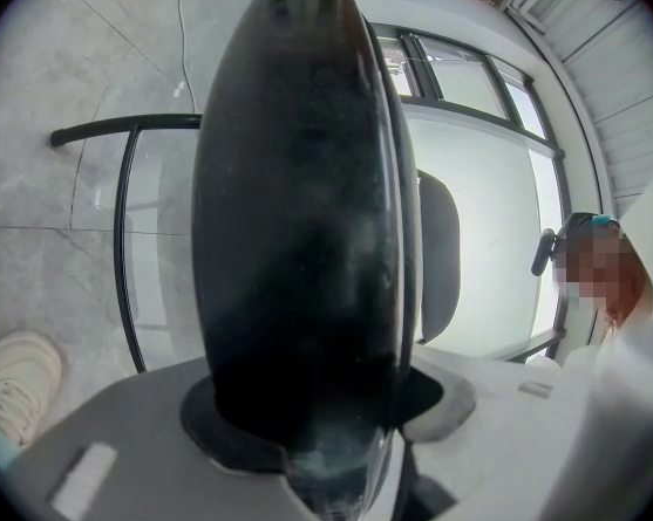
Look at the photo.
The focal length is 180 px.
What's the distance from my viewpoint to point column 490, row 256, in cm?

85.6

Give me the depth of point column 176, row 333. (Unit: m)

0.480

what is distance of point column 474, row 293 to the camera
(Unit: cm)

87.9

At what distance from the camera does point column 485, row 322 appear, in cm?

88.9

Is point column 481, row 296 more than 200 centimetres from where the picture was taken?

no

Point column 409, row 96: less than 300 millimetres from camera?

no

